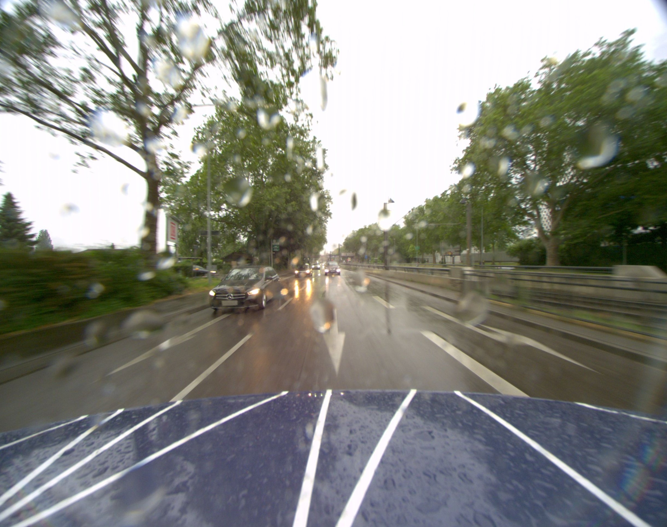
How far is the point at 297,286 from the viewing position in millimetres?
17539

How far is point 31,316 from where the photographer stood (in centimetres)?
602

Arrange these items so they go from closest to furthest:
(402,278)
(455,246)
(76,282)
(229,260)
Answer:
(76,282) < (402,278) < (229,260) < (455,246)

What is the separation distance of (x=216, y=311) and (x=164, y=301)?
468 cm

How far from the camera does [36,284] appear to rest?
21.2ft

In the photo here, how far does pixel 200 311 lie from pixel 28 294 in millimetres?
4141

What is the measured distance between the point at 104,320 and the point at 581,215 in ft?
154

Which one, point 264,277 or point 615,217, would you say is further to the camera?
point 615,217

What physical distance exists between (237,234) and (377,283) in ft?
106

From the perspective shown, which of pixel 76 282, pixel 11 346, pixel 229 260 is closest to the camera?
pixel 11 346

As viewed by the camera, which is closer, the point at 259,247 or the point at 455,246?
the point at 259,247

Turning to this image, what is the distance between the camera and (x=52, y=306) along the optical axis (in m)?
6.31

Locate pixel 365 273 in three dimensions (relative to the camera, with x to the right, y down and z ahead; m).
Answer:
(3.99, 1.21, 31.00)

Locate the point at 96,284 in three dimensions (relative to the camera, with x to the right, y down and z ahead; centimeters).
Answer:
(-731, 65, 756)

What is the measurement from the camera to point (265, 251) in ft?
118

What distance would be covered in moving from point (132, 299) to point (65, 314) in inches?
76.9

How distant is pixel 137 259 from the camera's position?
9.43 metres

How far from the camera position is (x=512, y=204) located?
39118 millimetres

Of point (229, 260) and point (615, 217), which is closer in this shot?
point (615, 217)

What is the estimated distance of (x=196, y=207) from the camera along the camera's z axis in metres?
26.6

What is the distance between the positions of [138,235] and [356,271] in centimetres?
2860

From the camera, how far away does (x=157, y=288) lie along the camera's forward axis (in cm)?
1053

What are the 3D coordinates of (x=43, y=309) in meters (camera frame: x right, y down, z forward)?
(-7.56, 1.20, 6.36)
